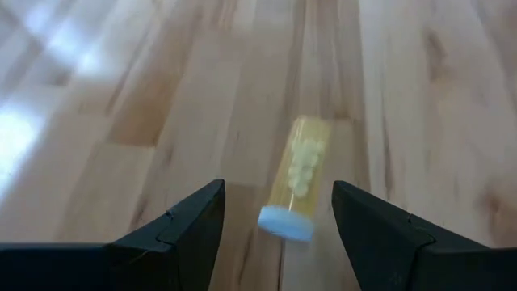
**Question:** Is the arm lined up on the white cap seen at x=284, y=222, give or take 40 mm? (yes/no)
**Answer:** yes

